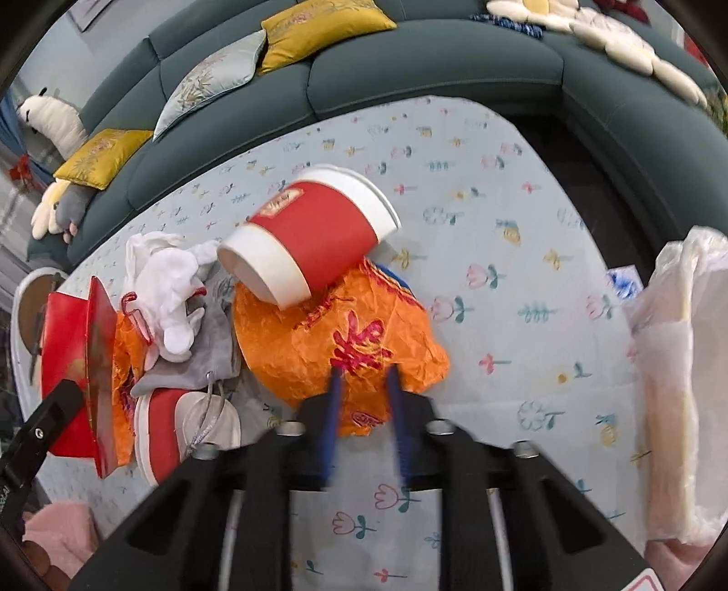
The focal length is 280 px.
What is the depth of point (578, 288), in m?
0.136
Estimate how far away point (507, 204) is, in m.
0.172
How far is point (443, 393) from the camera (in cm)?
13.8
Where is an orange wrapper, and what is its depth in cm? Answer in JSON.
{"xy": [367, 323], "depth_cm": 12.8}
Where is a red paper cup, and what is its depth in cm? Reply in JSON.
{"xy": [317, 228], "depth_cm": 14.1}
